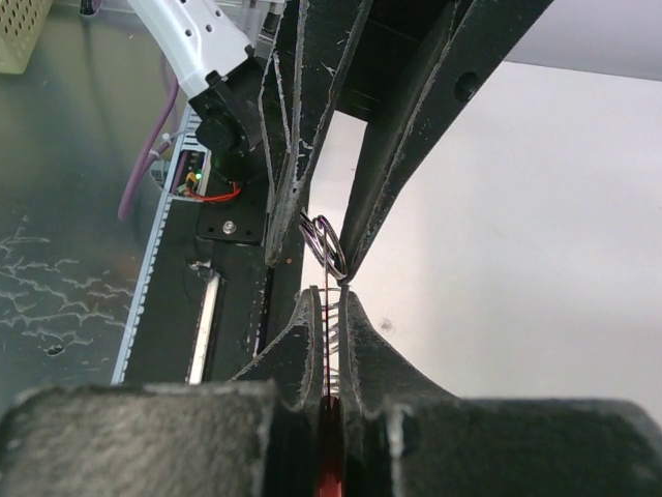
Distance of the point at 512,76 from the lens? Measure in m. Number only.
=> 0.648
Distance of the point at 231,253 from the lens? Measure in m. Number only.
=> 0.478
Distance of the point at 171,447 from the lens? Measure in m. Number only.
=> 0.031
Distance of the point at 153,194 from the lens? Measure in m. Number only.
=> 0.502
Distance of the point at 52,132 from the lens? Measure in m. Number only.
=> 0.526
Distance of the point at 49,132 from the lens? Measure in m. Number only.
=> 0.526
